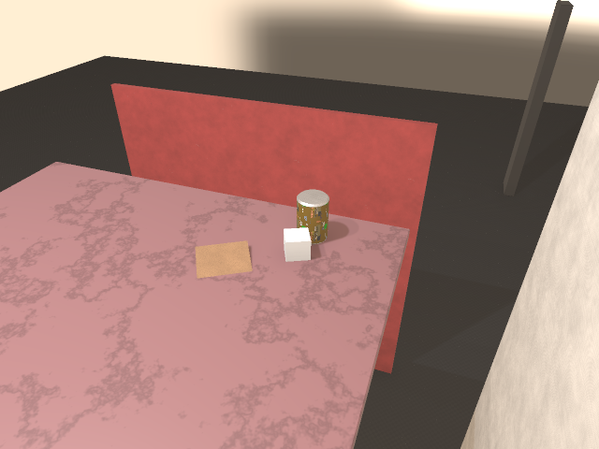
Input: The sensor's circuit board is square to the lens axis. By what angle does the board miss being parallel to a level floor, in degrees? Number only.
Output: 56
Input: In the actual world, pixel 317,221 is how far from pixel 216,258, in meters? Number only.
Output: 0.238
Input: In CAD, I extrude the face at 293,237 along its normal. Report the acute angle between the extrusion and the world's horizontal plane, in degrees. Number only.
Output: 89
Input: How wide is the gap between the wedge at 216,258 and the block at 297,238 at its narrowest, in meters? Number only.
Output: 0.076
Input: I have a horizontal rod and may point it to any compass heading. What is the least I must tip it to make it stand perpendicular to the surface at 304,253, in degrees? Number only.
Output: 0
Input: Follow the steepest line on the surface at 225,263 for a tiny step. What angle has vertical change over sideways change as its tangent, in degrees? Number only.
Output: 11
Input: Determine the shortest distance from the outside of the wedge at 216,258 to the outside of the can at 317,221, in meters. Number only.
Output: 0.118
